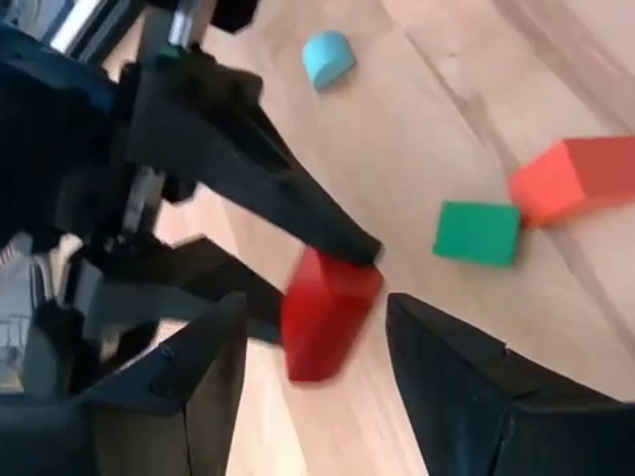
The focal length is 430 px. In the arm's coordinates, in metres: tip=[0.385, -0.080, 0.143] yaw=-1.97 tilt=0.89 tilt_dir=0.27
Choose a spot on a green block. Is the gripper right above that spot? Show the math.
Green block: pixel (479, 225)
Going straight down, the gripper lands at: (324, 318)
Offset right in the picture ~ 0.015 m
Offset up in the picture ~ 0.057 m
Picture right, in the arm's axes = (cos(yaw), sin(yaw)) = (cos(-1.97), sin(-1.97)) = (-0.389, -0.921)
Picture up, in the arm's axes = (-sin(yaw), cos(yaw)) = (0.921, -0.389)
Move = offset right * picture right + offset up * picture up = 0.015 * (-0.389, -0.921) + 0.057 * (0.921, -0.389) = (0.047, -0.036) m
New position = tip + move = (0.385, -0.080) + (0.047, -0.036) = (0.432, -0.116) m
Distance to move = sqrt(0.047**2 + (-0.036)**2) = 0.059 m
Lined up (within 0.02 m)? 0.059 >= 0.02, so no
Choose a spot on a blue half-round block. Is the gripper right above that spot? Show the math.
Blue half-round block: pixel (328, 57)
Going straight down, the gripper lands at: (324, 318)
Offset right in the picture ~ -0.066 m
Offset up in the picture ~ 0.200 m
Picture right, in the arm's axes = (cos(yaw), sin(yaw)) = (cos(-1.97), sin(-1.97)) = (-0.389, -0.921)
Picture up, in the arm's axes = (-sin(yaw), cos(yaw)) = (0.921, -0.389)
Move = offset right * picture right + offset up * picture up = -0.066 * (-0.389, -0.921) + 0.200 * (0.921, -0.389) = (0.210, -0.017) m
New position = tip + move = (0.385, -0.080) + (0.210, -0.017) = (0.595, -0.097) m
Distance to move = sqrt(0.210**2 + (-0.017)**2) = 0.211 m
Lined up (within 0.02 m)? 0.211 >= 0.02, so no
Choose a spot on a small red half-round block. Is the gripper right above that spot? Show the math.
Small red half-round block: pixel (335, 288)
Going straight down, the gripper lands at: (324, 318)
Offset right in the picture ~ 0.004 m
Offset up in the picture ~ 0.007 m
Picture right, in the arm's axes = (cos(yaw), sin(yaw)) = (cos(-1.97), sin(-1.97)) = (-0.389, -0.921)
Picture up, in the arm's axes = (-sin(yaw), cos(yaw)) = (0.921, -0.389)
Move = offset right * picture right + offset up * picture up = 0.004 * (-0.389, -0.921) + 0.007 * (0.921, -0.389) = (0.005, -0.006) m
New position = tip + move = (0.385, -0.080) + (0.005, -0.006) = (0.390, -0.086) m
Distance to move = sqrt(0.005**2 + (-0.006)**2) = 0.008 m
Lined up (within 0.02 m)? 0.008 < 0.02, so yes
